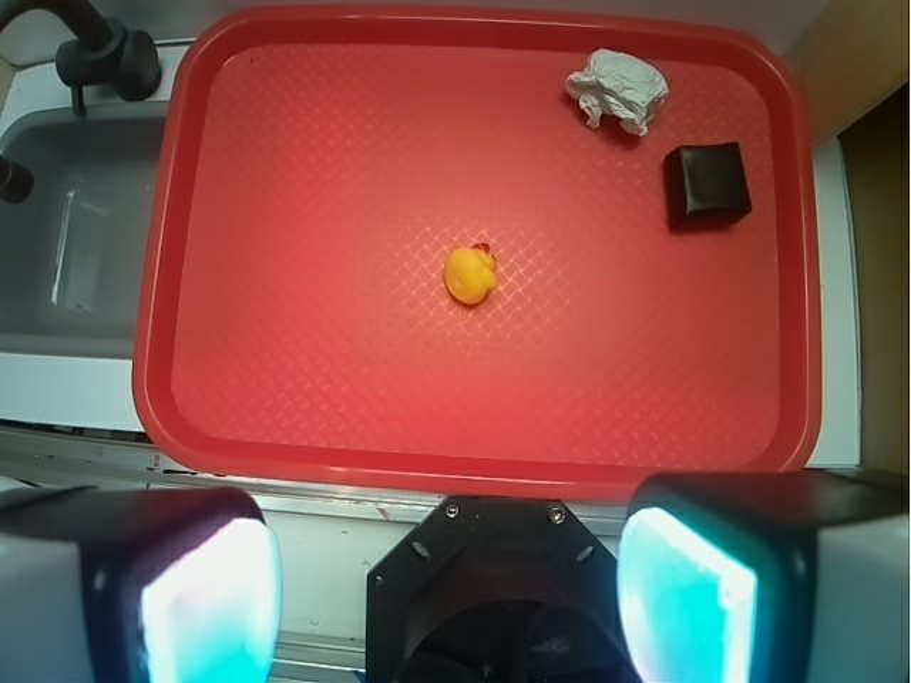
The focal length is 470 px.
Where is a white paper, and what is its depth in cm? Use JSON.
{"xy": [618, 90], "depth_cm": 30.6}
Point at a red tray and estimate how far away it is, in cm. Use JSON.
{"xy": [214, 384], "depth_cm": 31.9}
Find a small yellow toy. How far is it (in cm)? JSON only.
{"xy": [471, 275], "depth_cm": 30.8}
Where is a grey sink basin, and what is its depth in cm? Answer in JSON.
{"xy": [71, 242], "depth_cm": 35.6}
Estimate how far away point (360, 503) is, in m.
0.320
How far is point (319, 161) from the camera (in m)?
0.332
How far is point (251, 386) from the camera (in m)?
0.318
